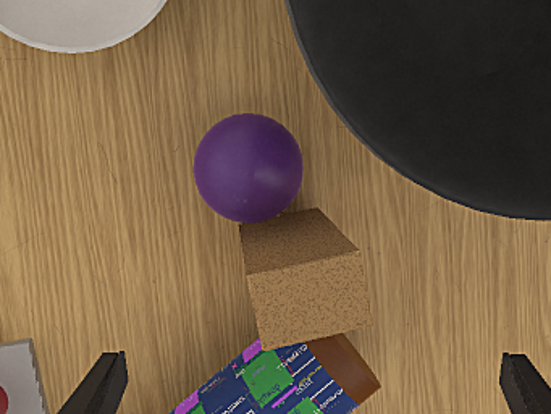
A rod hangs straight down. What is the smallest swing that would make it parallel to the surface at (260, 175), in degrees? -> 80°
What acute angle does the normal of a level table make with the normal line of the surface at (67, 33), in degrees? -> 45°
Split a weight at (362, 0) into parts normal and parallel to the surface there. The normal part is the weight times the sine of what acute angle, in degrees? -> 50°
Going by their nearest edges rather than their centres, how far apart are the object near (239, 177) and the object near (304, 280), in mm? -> 5 mm
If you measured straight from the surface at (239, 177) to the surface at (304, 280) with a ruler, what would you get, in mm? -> 80 mm
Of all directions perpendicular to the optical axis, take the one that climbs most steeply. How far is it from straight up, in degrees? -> 80°
